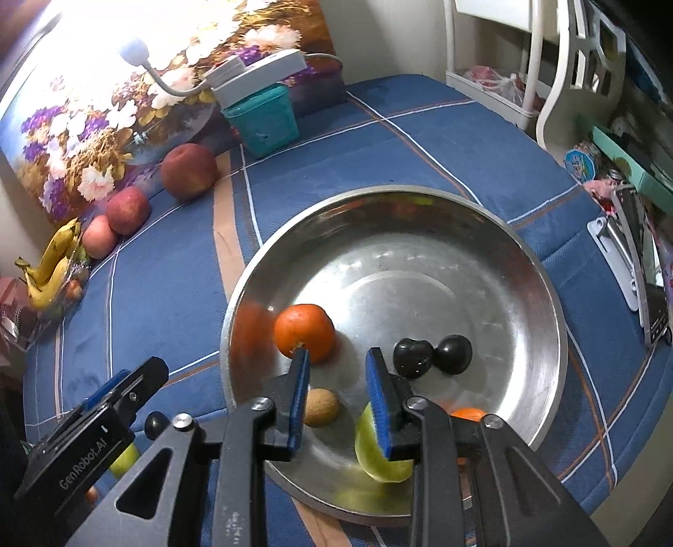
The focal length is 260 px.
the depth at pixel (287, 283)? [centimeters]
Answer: 19.5 centimeters
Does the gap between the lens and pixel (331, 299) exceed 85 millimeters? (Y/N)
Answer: Y
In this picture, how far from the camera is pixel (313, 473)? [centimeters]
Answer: 12.8 centimeters
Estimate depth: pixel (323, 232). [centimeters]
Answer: 19.8 centimeters
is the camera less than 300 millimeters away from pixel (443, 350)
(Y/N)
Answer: Y
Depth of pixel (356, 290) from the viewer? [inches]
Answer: 7.6 inches
